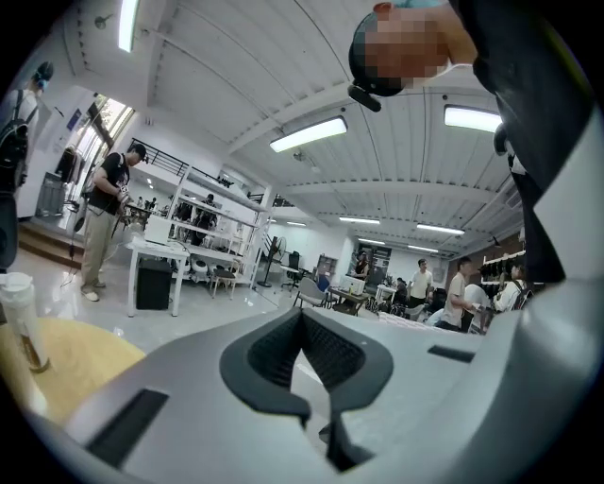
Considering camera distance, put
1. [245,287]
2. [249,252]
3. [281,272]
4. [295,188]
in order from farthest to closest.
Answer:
[281,272] → [295,188] → [249,252] → [245,287]

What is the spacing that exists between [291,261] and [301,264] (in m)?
0.880

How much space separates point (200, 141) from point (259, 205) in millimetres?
1869

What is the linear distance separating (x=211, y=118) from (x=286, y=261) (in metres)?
4.394

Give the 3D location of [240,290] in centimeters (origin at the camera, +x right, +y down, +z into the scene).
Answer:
(-126.1, 108.2, 277.7)

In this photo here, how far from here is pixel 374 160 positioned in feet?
6.784

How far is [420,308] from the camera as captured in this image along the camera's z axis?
1.781 meters

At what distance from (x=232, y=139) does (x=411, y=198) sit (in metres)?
4.038

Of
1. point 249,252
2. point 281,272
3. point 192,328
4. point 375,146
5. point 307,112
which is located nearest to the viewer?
point 192,328

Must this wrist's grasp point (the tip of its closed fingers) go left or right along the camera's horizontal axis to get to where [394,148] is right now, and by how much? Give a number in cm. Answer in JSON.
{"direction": "right", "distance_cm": 138.8}

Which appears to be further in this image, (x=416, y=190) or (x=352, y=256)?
(x=352, y=256)

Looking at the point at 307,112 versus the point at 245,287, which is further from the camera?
the point at 245,287

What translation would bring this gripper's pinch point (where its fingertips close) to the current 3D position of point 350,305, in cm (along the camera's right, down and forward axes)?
(101.6, 129.6, 253.9)

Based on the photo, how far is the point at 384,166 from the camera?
2122mm

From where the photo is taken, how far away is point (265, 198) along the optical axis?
3661mm

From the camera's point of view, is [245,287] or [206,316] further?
[245,287]

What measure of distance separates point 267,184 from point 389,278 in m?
5.177

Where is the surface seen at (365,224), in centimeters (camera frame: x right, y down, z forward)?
(222.4, -50.4, 456.7)

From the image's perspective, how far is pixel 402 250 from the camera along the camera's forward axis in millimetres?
4601

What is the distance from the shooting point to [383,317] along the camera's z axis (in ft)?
3.631

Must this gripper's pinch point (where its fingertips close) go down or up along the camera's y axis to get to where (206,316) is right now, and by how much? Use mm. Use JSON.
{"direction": "down", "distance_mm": 922}

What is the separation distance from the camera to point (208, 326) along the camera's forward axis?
1318 millimetres

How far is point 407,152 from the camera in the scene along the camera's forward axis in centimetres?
162.7

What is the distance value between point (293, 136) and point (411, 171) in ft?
6.681

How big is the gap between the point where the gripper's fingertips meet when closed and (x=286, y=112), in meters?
2.195

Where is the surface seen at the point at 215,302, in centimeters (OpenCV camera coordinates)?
(-130.0, 98.1, 190.4)

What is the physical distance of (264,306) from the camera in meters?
2.409
